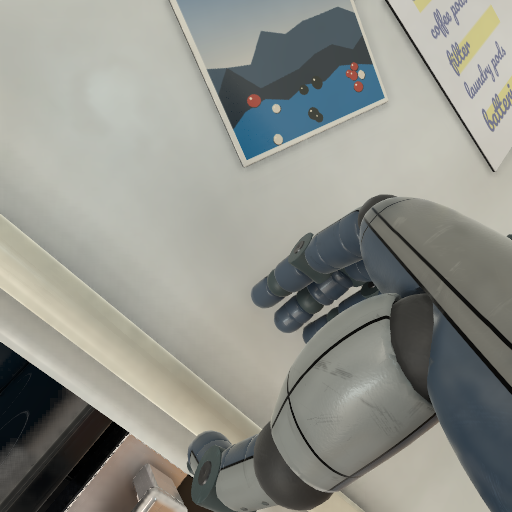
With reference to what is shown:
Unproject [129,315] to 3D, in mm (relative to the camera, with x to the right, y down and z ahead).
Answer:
(-73, 35, 234)

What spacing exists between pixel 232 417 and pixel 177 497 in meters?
0.20

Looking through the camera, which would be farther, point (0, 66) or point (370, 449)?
point (0, 66)

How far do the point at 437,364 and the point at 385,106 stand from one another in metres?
0.29

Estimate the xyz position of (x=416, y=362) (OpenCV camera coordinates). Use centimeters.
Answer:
(3.0, 2.0, 7.6)

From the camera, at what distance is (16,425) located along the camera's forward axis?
1.648 feet

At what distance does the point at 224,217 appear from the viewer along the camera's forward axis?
0.849ft

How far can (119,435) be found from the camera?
1.266 feet

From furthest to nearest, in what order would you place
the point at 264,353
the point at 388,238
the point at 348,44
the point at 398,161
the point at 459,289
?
the point at 398,161, the point at 348,44, the point at 264,353, the point at 388,238, the point at 459,289

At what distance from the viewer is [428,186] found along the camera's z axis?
0.34 meters

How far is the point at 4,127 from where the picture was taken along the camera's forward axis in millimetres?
206

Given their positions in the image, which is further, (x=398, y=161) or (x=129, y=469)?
(x=129, y=469)

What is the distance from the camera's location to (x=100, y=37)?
0.740 feet

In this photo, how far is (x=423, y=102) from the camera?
1.097ft

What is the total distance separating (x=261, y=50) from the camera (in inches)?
10.51

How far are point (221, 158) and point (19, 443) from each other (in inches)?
15.44

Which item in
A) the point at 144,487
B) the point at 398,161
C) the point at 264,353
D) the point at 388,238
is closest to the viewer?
the point at 388,238

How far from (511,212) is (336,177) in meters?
0.21

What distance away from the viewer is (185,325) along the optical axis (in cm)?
24.8

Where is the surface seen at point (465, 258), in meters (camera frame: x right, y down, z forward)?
(0.041, 0.000, 0.079)

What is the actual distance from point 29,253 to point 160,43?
0.492ft

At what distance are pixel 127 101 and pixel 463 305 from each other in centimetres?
21.9

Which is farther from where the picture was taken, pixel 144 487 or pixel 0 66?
pixel 144 487
